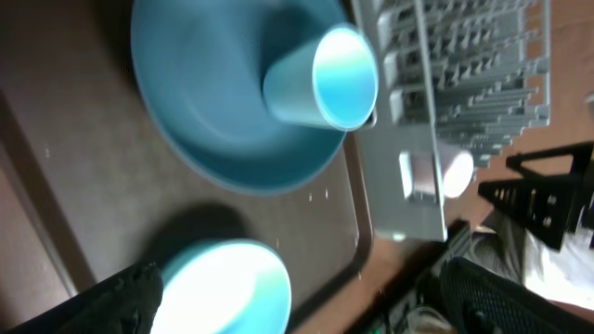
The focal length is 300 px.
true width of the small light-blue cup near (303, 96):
9.9cm.
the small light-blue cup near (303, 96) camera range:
23.0cm.
